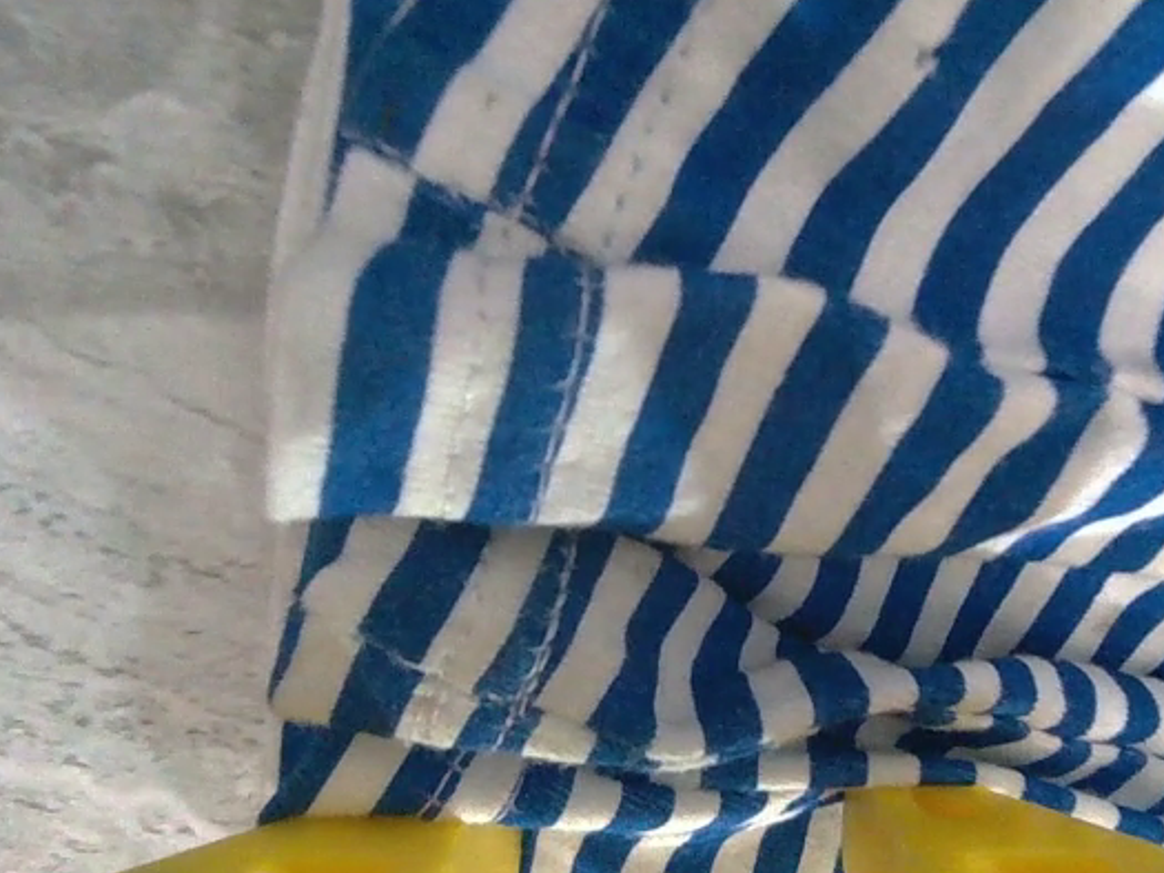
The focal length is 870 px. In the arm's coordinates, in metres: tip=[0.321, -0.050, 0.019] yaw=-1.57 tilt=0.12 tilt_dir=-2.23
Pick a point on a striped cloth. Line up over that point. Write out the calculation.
Striped cloth: pixel (821, 357)
Spot straight below the gripper: (679, 809)
Offset right in the image ~ 0.011 m
Offset up in the image ~ 0.051 m
Image right, in the arm's axes = (cos(yaw), sin(yaw)) = (cos(-1.57), sin(-1.57)) = (0.001, -1.000)
Image up, in the arm's axes = (-sin(yaw), cos(yaw)) = (1.000, 0.001)
Move = offset right * image right + offset up * image up = 0.011 * (0.001, -1.000) + 0.051 * (1.000, 0.001) = (0.051, -0.011) m
Target = tip + move = (0.321, -0.050) + (0.051, -0.011) = (0.372, -0.061) m
Distance to move = sqrt(0.051**2 + (-0.011)**2) = 0.052 m
Lined up to begin with (within 0.02 m)? 0.052 >= 0.02, so no
